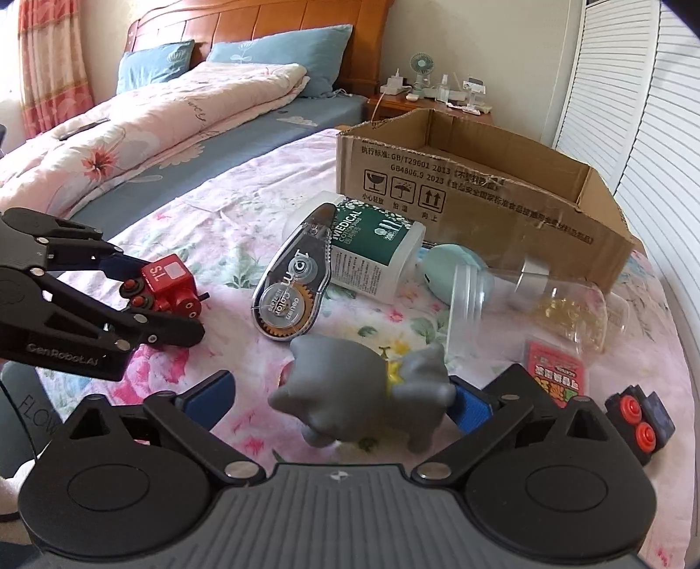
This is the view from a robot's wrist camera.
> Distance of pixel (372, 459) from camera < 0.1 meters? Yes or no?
no
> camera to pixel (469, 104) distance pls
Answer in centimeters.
107.9 centimeters
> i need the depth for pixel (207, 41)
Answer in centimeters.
120.6 centimeters
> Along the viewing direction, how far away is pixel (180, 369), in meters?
0.172 meters
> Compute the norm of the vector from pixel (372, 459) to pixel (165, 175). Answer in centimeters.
64.4 centimeters
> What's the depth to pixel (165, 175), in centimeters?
55.8 centimeters
